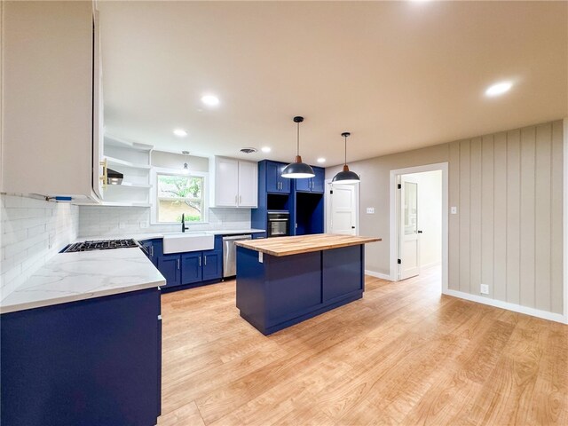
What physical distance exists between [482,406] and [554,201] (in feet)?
8.85

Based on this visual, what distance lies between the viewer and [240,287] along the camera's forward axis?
291 cm

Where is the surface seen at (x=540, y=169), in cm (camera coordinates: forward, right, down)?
(289, 318, -55)

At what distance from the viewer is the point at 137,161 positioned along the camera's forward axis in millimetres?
3938

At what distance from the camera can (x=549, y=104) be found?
2348 mm

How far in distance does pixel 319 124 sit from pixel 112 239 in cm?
331

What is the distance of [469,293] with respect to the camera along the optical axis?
350 centimetres

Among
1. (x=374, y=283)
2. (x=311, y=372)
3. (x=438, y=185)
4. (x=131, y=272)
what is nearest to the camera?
(x=131, y=272)

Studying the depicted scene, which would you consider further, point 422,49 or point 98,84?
point 422,49

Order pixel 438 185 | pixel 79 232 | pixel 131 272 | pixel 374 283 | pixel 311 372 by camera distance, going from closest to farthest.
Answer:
pixel 131 272
pixel 311 372
pixel 79 232
pixel 374 283
pixel 438 185

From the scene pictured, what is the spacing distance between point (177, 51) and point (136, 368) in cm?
200

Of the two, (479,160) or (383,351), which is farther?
(479,160)

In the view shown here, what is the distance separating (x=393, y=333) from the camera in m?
2.51

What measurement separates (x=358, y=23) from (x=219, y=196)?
12.4ft

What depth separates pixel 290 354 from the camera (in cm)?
213

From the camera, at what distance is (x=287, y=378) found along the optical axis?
1.83m

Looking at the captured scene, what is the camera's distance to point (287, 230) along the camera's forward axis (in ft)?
17.4

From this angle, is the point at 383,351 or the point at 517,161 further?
the point at 517,161

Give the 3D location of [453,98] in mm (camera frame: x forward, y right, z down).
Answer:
(2238, 1637, -1107)

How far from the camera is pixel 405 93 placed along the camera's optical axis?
216 centimetres

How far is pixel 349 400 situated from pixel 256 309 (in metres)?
1.28

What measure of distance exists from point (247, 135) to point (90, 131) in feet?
7.71

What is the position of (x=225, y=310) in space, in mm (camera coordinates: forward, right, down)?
(3092, -773, 1293)
